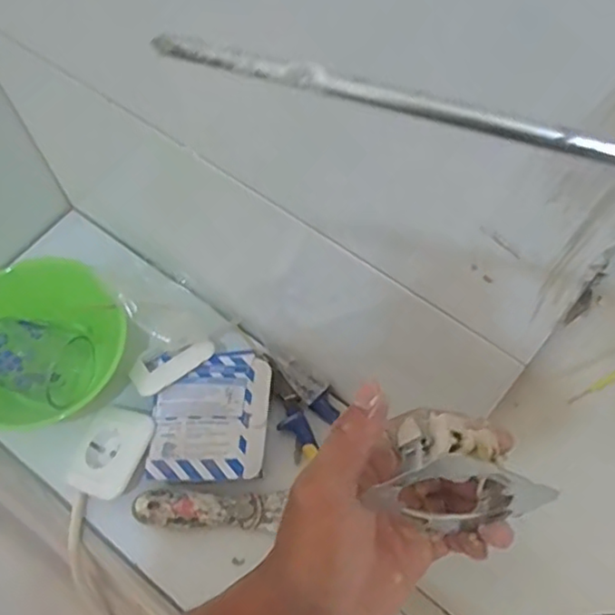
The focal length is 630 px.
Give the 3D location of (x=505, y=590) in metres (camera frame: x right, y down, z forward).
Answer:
(0.417, 0.597, 1.333)

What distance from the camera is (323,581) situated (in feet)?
0.919

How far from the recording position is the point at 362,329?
615 mm

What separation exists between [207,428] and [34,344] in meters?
0.186

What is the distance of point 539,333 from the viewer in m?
0.312

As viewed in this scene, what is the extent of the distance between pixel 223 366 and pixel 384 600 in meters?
0.324

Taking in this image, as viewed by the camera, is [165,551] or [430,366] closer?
[165,551]

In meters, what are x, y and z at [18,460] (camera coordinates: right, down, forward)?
(-0.281, 0.149, 0.616)

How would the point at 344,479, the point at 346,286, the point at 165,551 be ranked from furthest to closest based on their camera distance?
the point at 346,286
the point at 165,551
the point at 344,479

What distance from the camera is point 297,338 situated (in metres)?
0.627

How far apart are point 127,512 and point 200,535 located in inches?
2.69

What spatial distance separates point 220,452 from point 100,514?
12.7cm

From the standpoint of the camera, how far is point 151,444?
575 millimetres

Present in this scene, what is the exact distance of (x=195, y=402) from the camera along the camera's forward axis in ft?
1.923

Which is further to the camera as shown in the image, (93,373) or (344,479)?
(93,373)

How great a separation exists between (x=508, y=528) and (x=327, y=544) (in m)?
0.096

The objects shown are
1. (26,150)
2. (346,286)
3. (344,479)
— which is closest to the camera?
(344,479)

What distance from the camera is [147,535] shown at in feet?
1.835

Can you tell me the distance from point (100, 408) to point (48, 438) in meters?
0.054

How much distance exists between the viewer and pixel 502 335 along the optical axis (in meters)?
0.339

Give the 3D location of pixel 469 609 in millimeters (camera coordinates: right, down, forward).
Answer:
(344, 641, 1344)

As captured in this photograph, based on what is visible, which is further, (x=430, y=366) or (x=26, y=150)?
(x=26, y=150)

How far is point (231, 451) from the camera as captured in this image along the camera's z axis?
1.818 feet
